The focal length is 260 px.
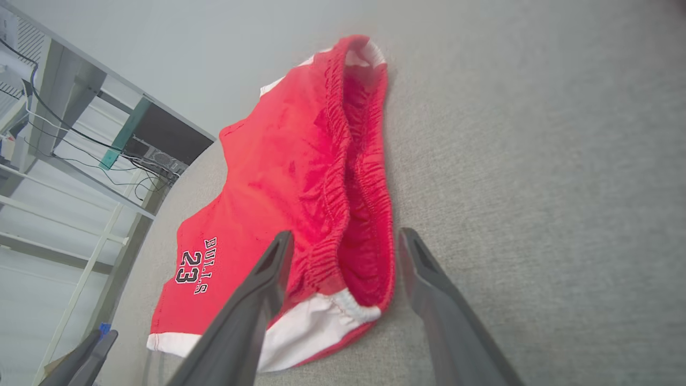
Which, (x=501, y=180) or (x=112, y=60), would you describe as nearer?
(x=501, y=180)

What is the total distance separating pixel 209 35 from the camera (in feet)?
1.97

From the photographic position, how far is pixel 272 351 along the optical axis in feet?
0.48

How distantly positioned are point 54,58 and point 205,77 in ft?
1.35

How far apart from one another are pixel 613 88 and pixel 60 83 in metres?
1.18

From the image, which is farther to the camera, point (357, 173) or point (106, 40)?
point (106, 40)

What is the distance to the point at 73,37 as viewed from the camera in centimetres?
57.7

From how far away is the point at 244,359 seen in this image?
0.06 meters

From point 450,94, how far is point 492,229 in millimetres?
93

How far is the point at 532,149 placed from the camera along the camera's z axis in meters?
0.12

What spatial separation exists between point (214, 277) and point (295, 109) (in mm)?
176

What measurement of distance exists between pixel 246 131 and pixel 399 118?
0.718 ft

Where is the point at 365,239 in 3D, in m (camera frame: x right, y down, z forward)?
(0.014, 0.028, 0.153)

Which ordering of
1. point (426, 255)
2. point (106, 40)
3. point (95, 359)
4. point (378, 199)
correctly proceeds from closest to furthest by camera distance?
point (426, 255) < point (378, 199) < point (95, 359) < point (106, 40)

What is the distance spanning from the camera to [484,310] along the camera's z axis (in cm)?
10.8

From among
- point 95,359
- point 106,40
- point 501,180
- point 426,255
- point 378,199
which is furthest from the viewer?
point 106,40

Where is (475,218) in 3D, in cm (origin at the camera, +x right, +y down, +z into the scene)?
(6.4, 1.3, 12.5)

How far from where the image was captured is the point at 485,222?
4.78 inches

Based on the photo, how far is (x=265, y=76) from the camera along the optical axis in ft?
2.27

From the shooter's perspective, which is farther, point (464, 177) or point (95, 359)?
point (95, 359)

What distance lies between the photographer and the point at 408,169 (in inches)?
6.33

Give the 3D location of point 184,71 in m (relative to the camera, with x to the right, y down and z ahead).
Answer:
(-0.407, -0.312, 0.671)

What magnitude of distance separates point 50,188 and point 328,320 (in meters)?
2.14
